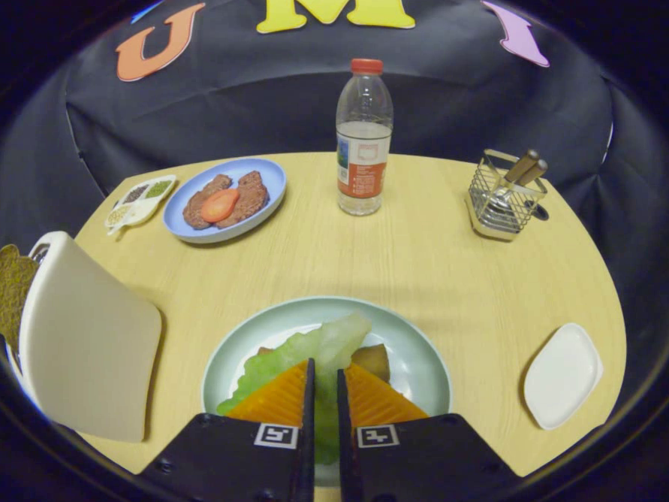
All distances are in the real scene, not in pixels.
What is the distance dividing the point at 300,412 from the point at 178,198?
407mm

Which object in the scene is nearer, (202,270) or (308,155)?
(202,270)

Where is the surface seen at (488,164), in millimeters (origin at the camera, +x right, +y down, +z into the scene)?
(200, -131, 247)

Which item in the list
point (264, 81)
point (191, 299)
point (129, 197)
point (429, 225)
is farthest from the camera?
point (264, 81)

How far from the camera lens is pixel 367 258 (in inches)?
10.89

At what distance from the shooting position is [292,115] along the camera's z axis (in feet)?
1.63

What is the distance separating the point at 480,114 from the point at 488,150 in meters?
0.33

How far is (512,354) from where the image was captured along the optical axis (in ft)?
0.58

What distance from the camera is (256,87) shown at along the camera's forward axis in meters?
0.42

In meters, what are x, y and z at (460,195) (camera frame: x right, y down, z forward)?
(0.216, -0.111, 0.364)

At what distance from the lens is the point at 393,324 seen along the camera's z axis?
194mm

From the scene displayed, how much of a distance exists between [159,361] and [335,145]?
24.37 inches

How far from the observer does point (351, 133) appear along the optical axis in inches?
9.05

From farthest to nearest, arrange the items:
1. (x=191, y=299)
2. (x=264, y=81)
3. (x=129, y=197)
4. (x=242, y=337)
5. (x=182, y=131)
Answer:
(x=182, y=131)
(x=264, y=81)
(x=129, y=197)
(x=191, y=299)
(x=242, y=337)

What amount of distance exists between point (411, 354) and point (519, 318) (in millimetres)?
150

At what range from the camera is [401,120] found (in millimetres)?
490

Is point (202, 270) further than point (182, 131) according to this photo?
No

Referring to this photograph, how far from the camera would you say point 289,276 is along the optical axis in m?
0.26

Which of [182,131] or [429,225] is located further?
[182,131]

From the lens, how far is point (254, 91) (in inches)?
17.06

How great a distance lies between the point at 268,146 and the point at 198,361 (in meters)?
0.58

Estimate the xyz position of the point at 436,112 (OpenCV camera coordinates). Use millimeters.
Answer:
(251, -392, 458)

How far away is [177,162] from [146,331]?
0.62 meters
